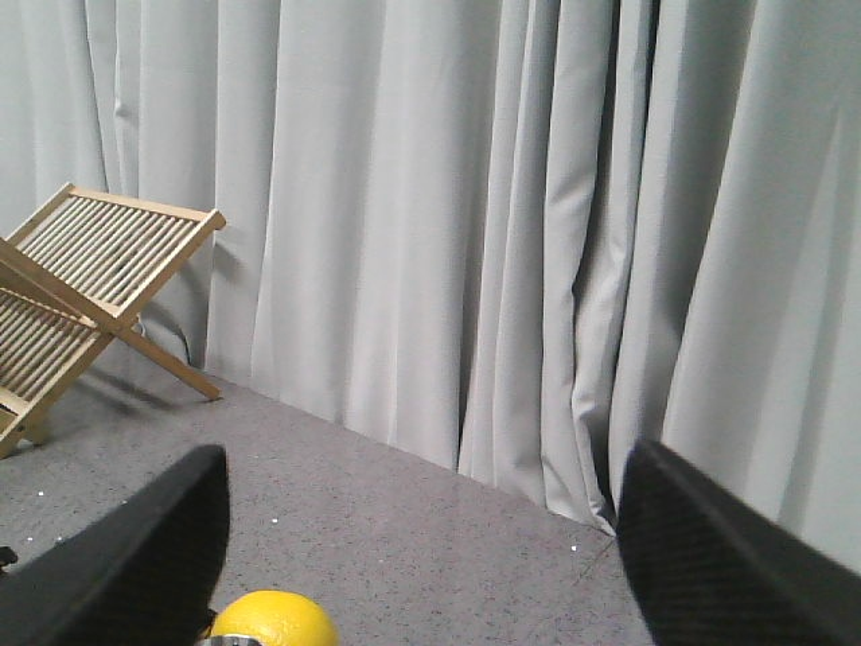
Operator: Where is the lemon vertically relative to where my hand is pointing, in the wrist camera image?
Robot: 0.261 m down
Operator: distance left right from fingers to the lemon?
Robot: 0.098 m to the left
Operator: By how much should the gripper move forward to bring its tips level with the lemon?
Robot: 0.229 m
